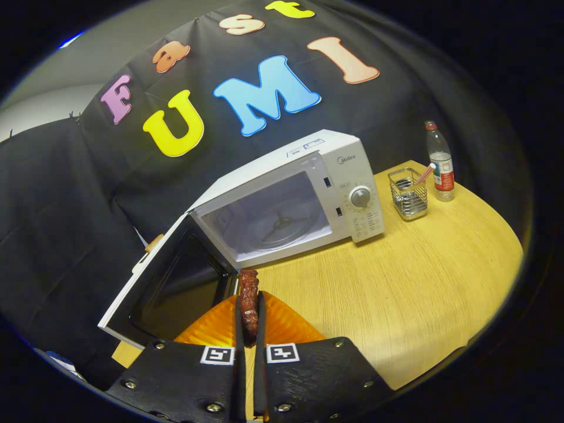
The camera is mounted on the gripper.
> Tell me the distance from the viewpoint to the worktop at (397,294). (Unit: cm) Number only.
25.6
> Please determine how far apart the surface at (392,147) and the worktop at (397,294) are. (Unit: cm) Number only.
58.7
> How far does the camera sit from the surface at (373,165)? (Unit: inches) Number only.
25.7
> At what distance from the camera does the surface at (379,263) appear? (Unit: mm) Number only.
337
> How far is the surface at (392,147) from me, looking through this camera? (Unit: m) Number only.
0.598
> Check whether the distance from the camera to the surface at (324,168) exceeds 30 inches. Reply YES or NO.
NO
